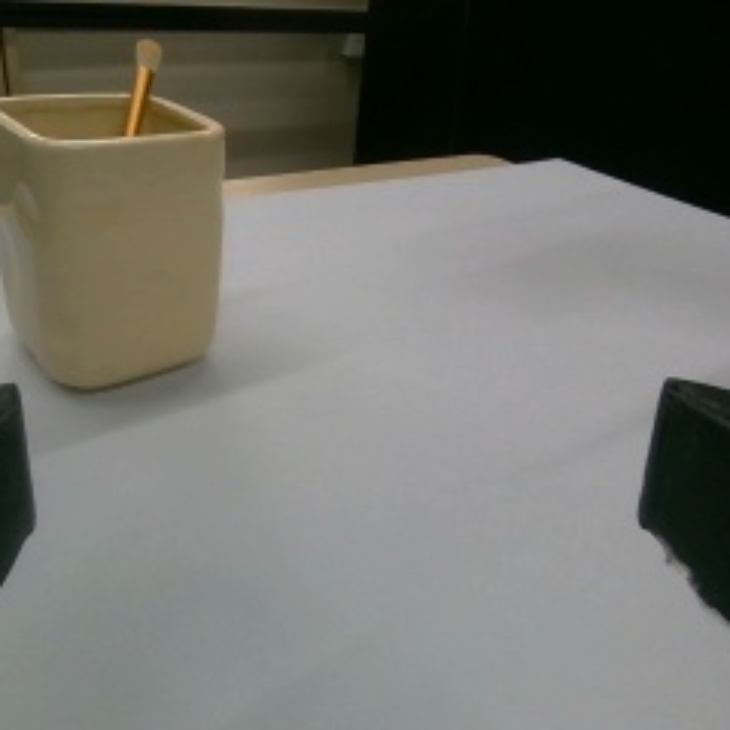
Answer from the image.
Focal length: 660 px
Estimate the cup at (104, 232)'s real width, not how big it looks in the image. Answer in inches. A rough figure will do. About 4 inches, judging by the image.
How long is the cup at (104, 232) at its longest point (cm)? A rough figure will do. Somewhere around 14 centimeters.
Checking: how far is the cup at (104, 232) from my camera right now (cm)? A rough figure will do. Its depth is about 25 centimeters.
